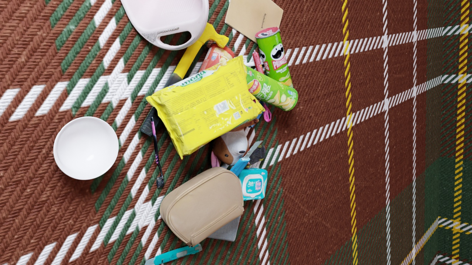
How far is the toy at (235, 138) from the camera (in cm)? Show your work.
Endpoints: (259, 115), (212, 167)
True span ~ 18.3 cm
Apparent span = sqrt((259 - 212)**2 + (167 - 115)**2) = 70 px
Focal length ~ 340 px
Distance = focal length * true span / apparent span = 340 * 18.3 / 70 = 88.9 cm
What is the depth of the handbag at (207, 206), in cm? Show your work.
Endpoints: (169, 227), (240, 181)
True span ~ 21.2 cm
Apparent span = sqrt((240 - 169)**2 + (227 - 181)**2) = 85 px
Distance = focal length * true span / apparent span = 340 * 21.2 / 85 = 84.8 cm
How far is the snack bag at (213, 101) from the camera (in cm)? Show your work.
Endpoints: (158, 116), (246, 68)
True span ~ 22.6 cm
Apparent span = sqrt((246 - 158)**2 + (116 - 68)**2) = 100 px
Distance = focal length * true span / apparent span = 340 * 22.6 / 100 = 76.8 cm
